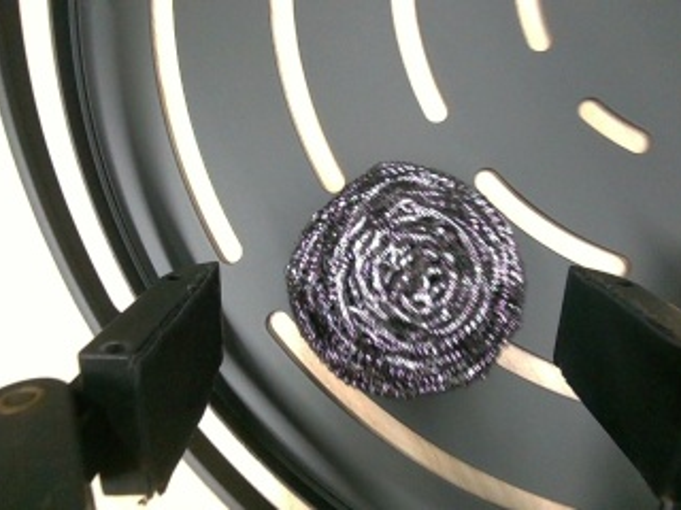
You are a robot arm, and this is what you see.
How far is point x=130, y=247 from point x=499, y=134, in inches? Number only. 4.9
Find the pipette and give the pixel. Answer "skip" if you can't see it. skip
how far away is point x=18, y=315 from the camera in this shot
(Unit: inches) Number only. 6.2
Give a pixel on the dark matt slotted metal tray, and its distance along the optical axis in inches. Answer "skip" if you can't see it. x=641, y=64, 5.8in
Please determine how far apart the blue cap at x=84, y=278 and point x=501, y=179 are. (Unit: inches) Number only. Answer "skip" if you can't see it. skip
